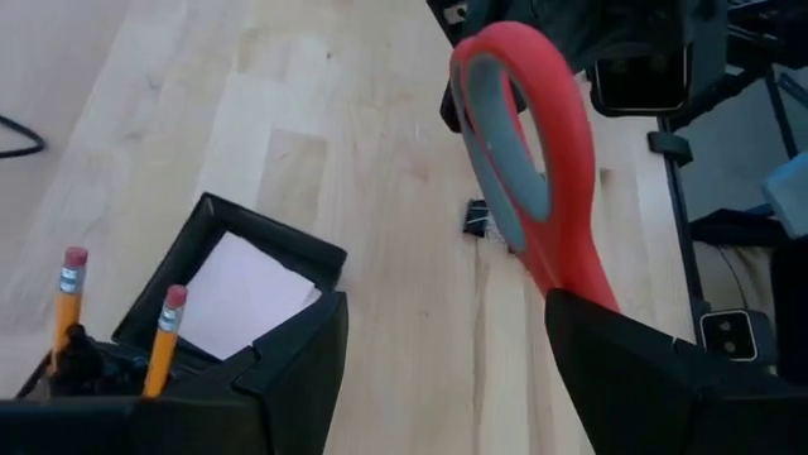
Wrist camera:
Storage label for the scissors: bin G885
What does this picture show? A gripper's dark jaws are over a light wooden table, with red-and-grey handled scissors at the right jaw and a black tray holding white paper and two pencils on the left.
What's the end-effector-frame vertical offset between the gripper's line and the black organizer located at <241, 303> in cm? Number only. Count down as positive. 8.5
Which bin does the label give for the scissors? The label gives bin G885 for the scissors.
The black organizer located at <241, 303>: how far in front of the fingers, along the direction the hand points in cm? Number only. 14.7
